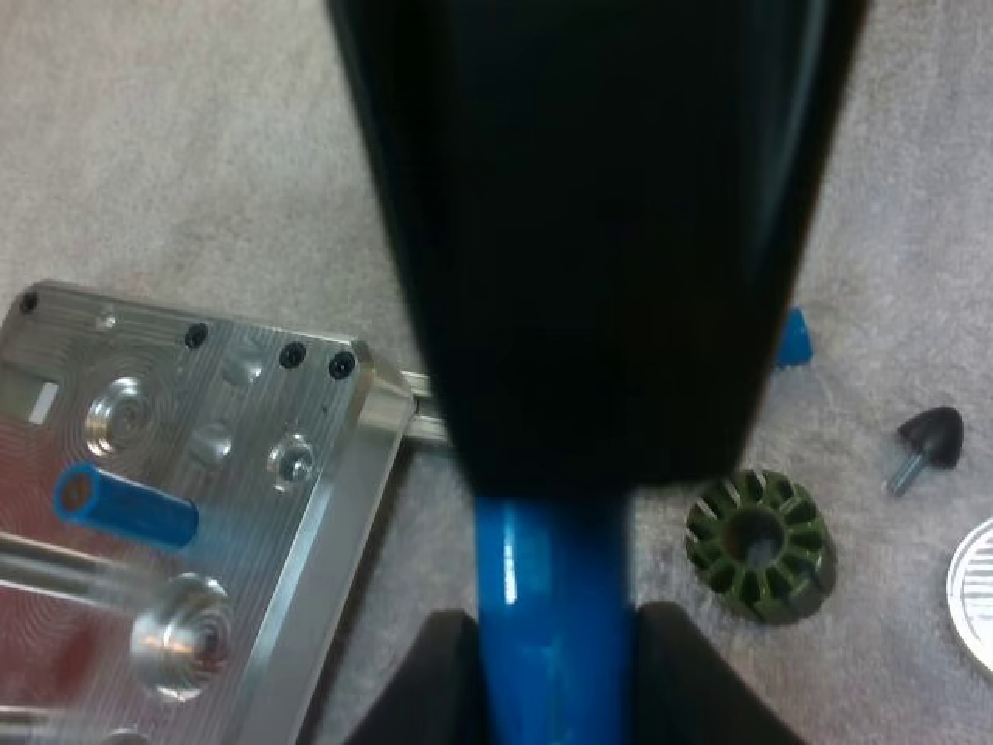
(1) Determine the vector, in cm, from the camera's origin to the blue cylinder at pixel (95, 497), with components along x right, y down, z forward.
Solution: [-12.8, 3.3, 29.0]
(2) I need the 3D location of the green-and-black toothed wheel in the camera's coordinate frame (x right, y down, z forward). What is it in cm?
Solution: [7.2, 4.7, 28.1]
